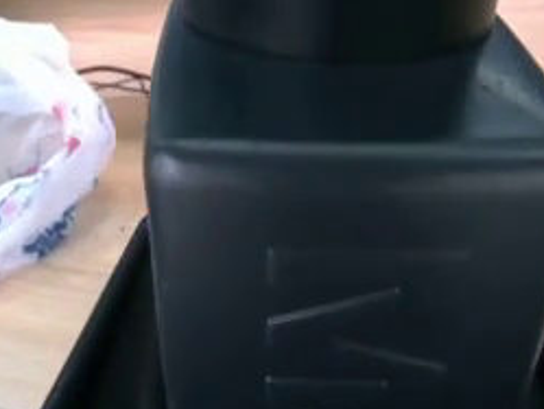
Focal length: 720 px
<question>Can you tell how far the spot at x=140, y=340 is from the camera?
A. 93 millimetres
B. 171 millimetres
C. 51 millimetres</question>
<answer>A</answer>
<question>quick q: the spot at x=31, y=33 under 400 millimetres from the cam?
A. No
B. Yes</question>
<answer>A</answer>
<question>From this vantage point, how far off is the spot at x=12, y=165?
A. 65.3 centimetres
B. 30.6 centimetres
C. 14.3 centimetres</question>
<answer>A</answer>
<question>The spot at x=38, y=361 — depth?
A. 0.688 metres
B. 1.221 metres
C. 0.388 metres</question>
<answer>C</answer>
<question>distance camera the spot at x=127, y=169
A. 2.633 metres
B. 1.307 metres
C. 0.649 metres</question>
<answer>C</answer>
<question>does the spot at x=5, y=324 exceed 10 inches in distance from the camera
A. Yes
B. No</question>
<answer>A</answer>
